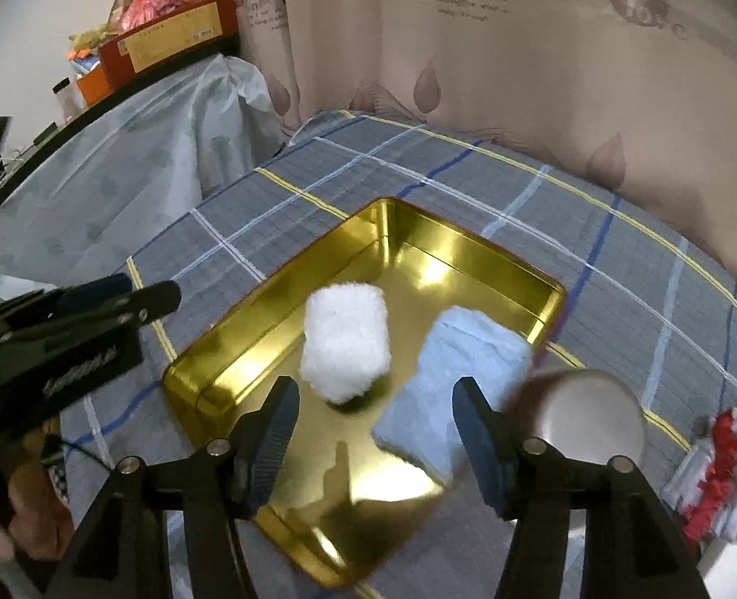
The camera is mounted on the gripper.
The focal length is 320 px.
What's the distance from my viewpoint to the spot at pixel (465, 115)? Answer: 15.9 inches
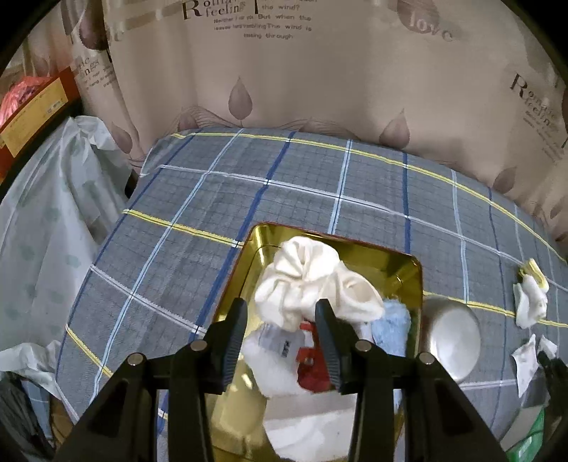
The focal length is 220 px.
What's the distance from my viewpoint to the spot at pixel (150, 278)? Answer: 9.3 inches
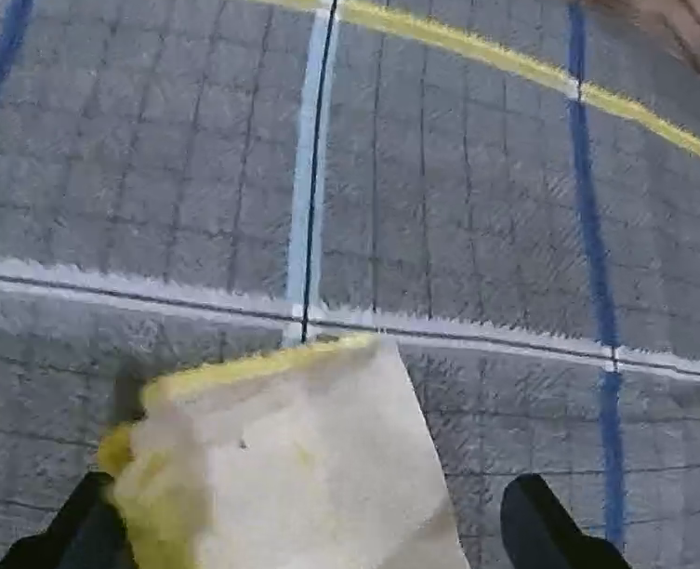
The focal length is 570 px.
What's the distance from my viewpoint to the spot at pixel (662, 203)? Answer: 8.1 inches
